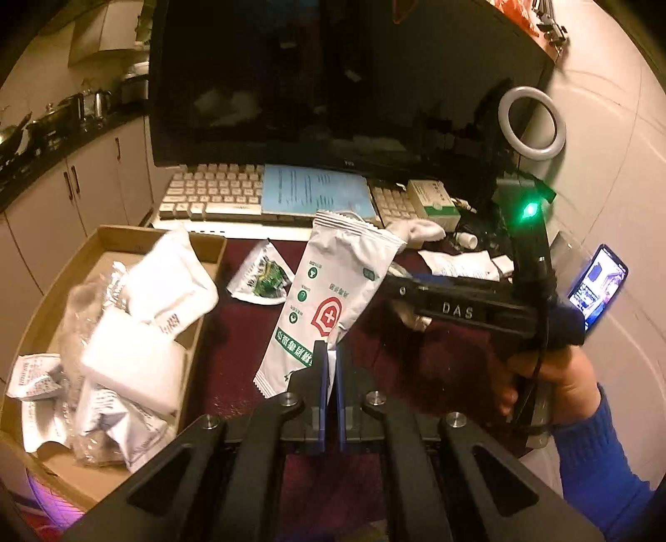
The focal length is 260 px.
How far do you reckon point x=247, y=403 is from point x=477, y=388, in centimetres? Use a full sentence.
Measured in 3D, the distance from point x=247, y=403 to point x=477, y=388 is 22.6 centimetres.
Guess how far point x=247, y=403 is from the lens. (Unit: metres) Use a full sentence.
From where the picture was taken, point x=247, y=403 is about 0.176 metres away.
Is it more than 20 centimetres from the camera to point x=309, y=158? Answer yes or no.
yes
